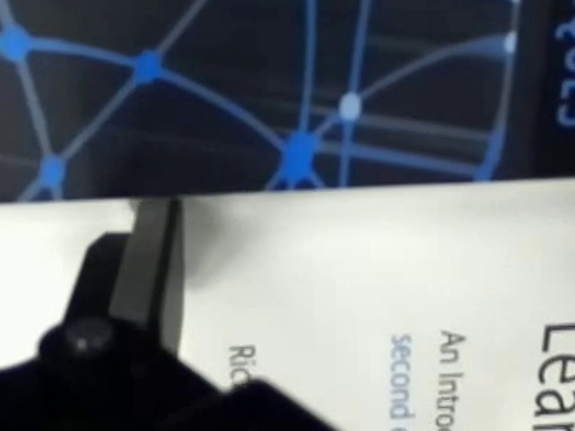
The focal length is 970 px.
viewer distance to the point at (x=241, y=53) ... 0.128 metres
deeper object, the point at (x=451, y=74) vs the point at (x=468, y=406) ... The point at (x=468, y=406)
the point at (x=357, y=152) to the point at (x=279, y=14) dist ... 0.024 metres
the point at (x=279, y=14) distance from viewpoint ... 0.126 metres
